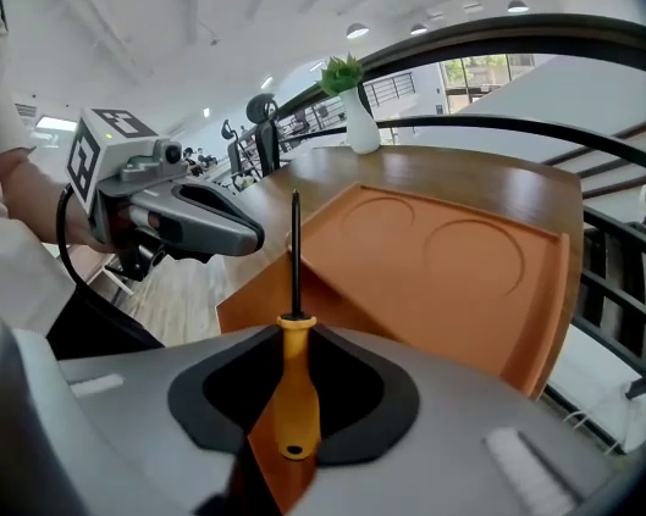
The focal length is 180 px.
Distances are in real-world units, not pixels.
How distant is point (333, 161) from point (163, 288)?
3.215 metres

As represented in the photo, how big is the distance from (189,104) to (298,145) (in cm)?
329.6

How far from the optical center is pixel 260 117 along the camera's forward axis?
88.2 centimetres

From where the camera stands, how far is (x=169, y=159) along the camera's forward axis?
0.127m

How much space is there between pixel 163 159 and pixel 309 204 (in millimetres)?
352

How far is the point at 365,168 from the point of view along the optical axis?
1.553 feet

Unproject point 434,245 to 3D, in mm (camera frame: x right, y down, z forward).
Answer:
(110, -10, 172)

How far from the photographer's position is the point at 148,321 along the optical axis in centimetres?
186.1

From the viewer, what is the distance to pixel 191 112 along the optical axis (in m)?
3.150

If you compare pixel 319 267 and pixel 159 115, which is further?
pixel 159 115

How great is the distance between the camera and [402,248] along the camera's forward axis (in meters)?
0.184

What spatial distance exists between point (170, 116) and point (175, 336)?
5150 mm

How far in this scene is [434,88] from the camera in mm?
4618

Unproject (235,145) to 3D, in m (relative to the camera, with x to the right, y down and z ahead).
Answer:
(-0.831, -1.076, 1.453)

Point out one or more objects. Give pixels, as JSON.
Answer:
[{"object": "screwdriver", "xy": [292, 388]}]

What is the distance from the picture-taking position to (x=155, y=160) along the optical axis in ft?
0.381

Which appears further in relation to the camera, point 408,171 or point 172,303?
point 172,303

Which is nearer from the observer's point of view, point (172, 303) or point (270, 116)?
point (270, 116)
